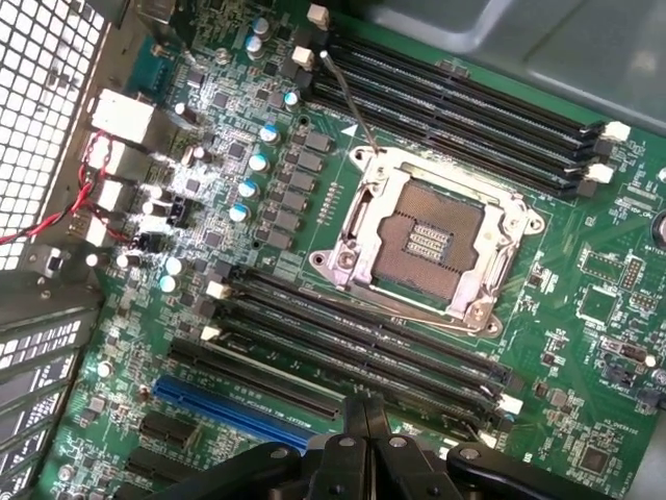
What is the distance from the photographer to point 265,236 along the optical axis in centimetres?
20.7

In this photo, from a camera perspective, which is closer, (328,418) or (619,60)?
(619,60)

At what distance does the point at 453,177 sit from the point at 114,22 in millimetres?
168

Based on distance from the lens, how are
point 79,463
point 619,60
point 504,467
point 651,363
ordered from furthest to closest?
point 79,463 > point 651,363 > point 619,60 > point 504,467

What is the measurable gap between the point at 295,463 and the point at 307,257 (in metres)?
0.121

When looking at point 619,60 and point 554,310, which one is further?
point 554,310

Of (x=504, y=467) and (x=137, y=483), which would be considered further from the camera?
(x=137, y=483)

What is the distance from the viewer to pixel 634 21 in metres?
0.142

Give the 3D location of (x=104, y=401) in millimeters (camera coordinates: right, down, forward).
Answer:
(-118, 76, 211)

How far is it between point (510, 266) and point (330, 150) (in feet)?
0.349

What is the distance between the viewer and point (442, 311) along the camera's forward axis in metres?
0.202

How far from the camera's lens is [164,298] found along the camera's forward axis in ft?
0.691

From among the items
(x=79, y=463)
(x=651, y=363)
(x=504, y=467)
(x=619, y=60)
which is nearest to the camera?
(x=504, y=467)

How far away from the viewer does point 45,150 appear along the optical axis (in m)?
0.163

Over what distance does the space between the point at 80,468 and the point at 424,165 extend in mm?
238

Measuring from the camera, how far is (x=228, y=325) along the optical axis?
204 mm

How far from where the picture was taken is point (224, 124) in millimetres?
207

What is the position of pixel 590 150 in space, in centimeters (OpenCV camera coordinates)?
(11.9, -4.8, 18.7)

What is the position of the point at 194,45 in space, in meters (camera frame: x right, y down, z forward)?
(-0.070, -0.107, 0.207)

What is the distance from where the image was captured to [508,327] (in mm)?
207

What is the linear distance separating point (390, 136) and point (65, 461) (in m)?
0.240

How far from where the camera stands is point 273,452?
98 mm

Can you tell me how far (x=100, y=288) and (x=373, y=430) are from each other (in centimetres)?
16.4
